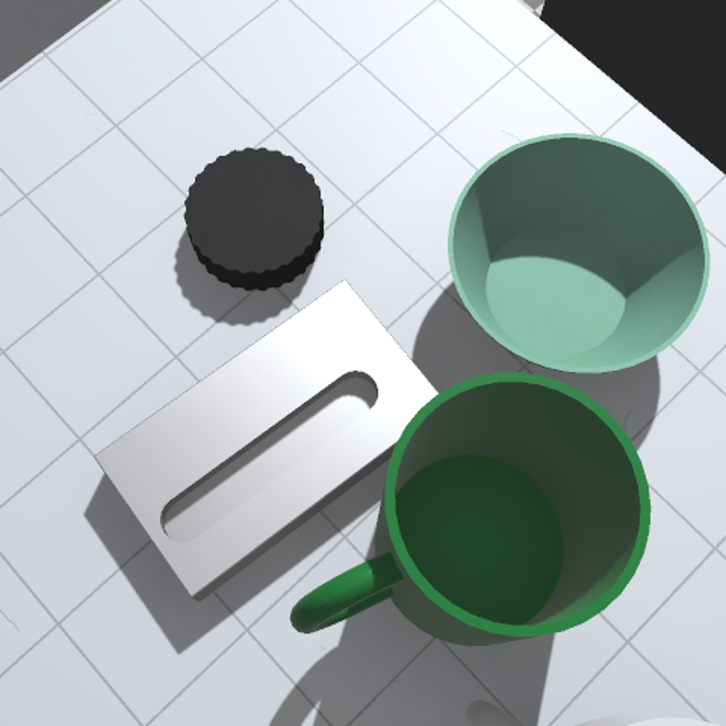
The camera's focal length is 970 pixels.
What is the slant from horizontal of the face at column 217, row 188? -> 0 degrees
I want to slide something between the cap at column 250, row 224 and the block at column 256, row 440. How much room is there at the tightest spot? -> 20 mm
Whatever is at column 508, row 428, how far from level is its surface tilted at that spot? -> 90 degrees
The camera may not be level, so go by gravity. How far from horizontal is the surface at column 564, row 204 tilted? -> 63 degrees
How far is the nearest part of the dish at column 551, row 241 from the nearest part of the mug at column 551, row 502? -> 26 mm
